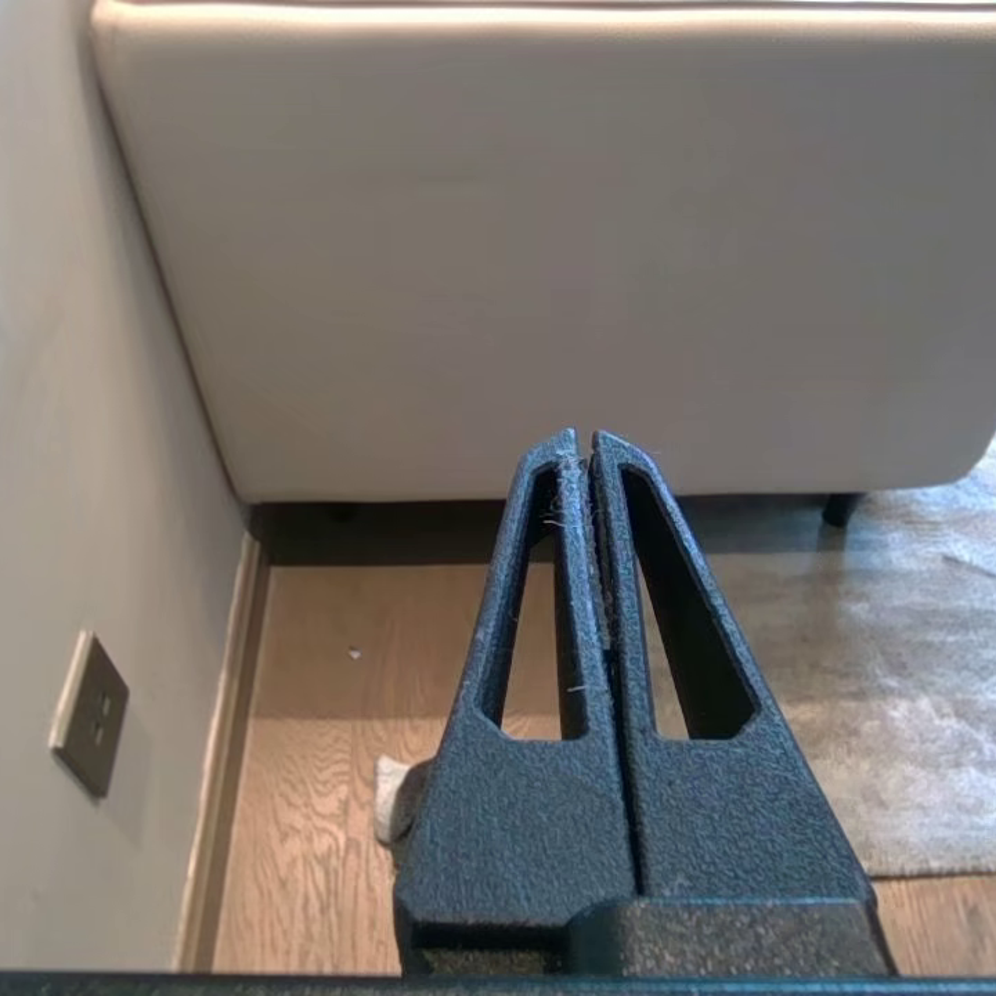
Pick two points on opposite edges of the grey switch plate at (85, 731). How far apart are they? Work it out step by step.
Actual size ≈ 8.8 cm
Edge pixels: (76, 777), (104, 648)
Apparent size = √((104 - 76)² + (777 - 648)²) = 132 px
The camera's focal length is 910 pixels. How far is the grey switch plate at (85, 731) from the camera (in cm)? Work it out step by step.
Distance = focal length × actual size / apparent size = 910 × 8.8 / 132 = 60.7 cm
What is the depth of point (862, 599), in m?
1.116
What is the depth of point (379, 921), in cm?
87.9
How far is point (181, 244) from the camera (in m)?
0.735
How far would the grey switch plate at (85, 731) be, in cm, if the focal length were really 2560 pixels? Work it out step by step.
Distance = focal length × actual size / apparent size = 2560 × 8.8 / 132 = 170.7 cm
